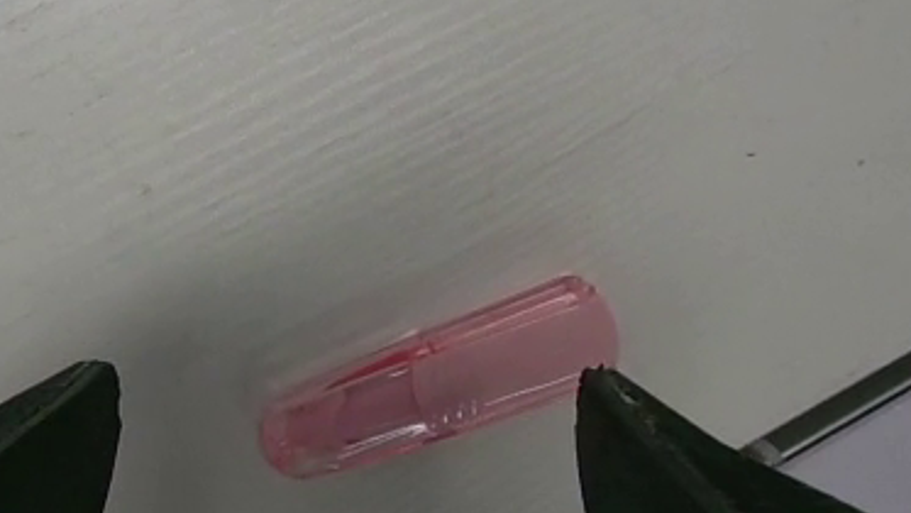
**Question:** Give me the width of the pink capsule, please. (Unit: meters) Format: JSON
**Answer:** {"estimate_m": 0.025}

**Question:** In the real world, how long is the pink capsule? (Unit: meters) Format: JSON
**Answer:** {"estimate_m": 0.085}

